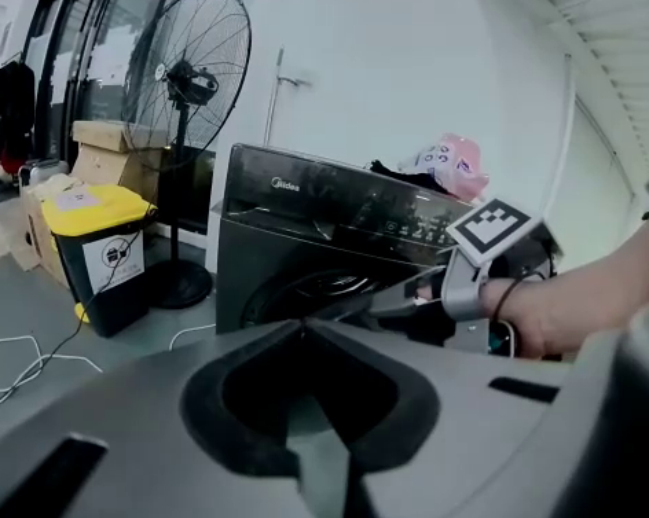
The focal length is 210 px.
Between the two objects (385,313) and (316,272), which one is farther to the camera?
(316,272)

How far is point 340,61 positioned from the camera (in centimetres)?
72.8

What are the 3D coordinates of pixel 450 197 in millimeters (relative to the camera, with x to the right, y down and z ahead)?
(233, -106, 342)

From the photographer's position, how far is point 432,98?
0.835 meters

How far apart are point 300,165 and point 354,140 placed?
2.554 ft

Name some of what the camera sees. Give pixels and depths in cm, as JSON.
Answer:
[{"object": "machine", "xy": [315, 241], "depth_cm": 36.0}, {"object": "fan", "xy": [186, 92], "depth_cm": 55.4}]

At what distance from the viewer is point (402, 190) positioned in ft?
1.060

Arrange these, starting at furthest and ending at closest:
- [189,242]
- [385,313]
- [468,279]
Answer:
1. [189,242]
2. [385,313]
3. [468,279]

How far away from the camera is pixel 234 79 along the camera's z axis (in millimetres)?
725

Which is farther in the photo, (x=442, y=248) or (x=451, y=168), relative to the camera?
(x=451, y=168)

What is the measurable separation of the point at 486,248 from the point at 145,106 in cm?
189.9

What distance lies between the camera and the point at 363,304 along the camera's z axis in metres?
0.245

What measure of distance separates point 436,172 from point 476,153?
143 mm

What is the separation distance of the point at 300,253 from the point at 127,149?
3.734ft

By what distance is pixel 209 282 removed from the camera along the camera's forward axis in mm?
1121

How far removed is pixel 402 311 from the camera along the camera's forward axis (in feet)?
0.675

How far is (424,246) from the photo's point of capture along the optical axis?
0.372 metres

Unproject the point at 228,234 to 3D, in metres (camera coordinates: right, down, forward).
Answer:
(-0.175, -0.042, 0.355)
